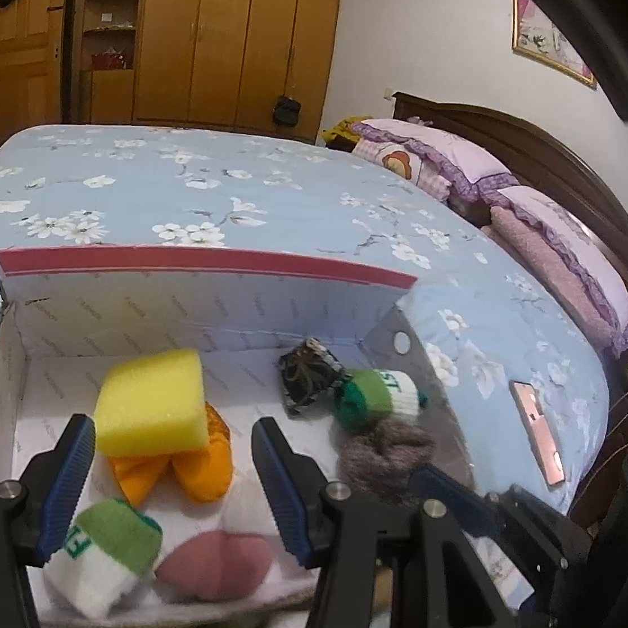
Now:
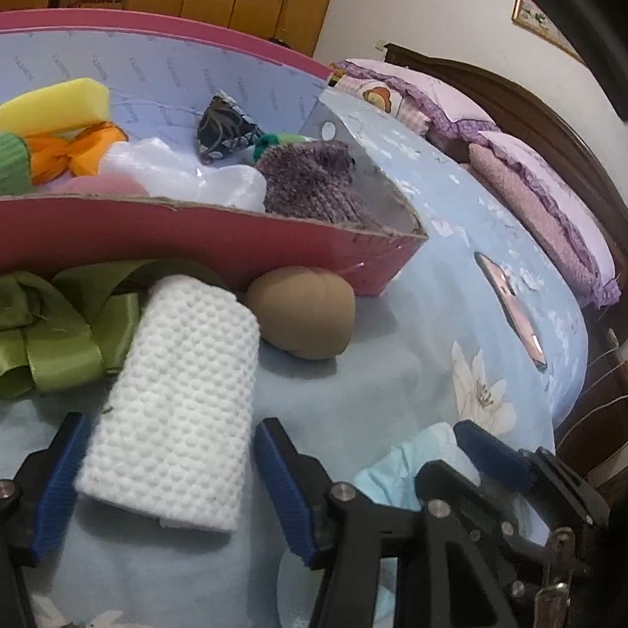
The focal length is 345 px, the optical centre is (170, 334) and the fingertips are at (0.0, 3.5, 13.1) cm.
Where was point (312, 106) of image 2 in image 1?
[387, 311]
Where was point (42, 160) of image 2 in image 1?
[149, 478]
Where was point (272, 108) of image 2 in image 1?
[350, 318]
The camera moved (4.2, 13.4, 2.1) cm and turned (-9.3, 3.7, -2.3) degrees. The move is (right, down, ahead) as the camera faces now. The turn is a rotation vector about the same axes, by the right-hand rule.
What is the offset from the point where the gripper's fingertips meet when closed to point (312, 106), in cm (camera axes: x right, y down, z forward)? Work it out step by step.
Match in image 1: (387, 311)
Lens distortion: too large to triangulate
Depth ≈ 21.7 cm
Right of the camera ≈ 11.5 cm
Down from the camera ≈ -18.5 cm
Offset = (right, down, depth) − fingertips = (11.5, -18.5, 21.7) − (0.0, 3.5, 13.1) = (11.5, -22.0, 8.6) cm
Is that point where the fingertips would close? no
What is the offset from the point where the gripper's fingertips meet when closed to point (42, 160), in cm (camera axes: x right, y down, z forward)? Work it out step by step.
Match in image 1: (149, 478)
Lens distortion: too large to triangulate
Depth ≈ 15.3 cm
Right of the camera ≈ -6.6 cm
Down from the camera ≈ -9.0 cm
Offset = (right, down, depth) − fingertips = (-6.6, -9.0, 15.3) − (0.0, 3.5, 13.1) = (-6.6, -12.5, 2.2) cm
Is that point where the fingertips would close? no
